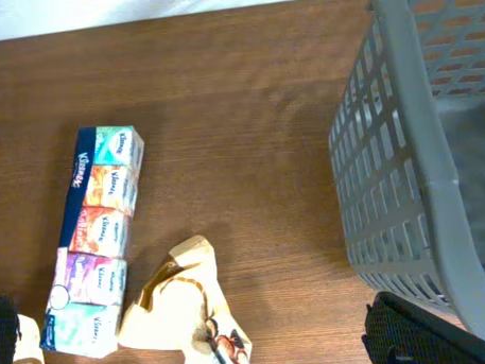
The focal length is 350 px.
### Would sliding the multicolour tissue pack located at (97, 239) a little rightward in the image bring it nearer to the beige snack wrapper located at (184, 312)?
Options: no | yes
yes

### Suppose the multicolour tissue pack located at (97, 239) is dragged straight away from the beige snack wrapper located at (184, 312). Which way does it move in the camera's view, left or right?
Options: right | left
left

